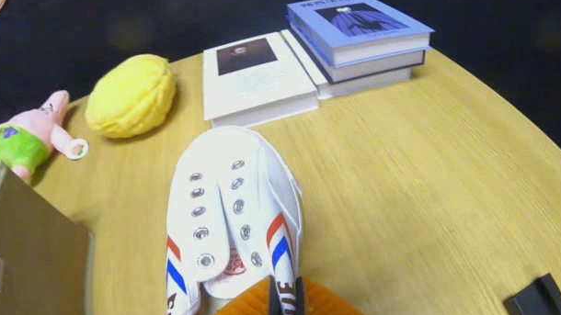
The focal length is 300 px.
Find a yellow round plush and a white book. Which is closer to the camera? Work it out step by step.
Yellow round plush: pixel (131, 99), depth ≈ 39.6 cm
White book: pixel (257, 85), depth ≈ 44.0 cm
Compare the depths: 39.6 < 44.0
Closer: yellow round plush
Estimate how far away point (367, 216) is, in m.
0.293
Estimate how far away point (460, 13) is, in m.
0.714
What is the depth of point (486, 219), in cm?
25.6
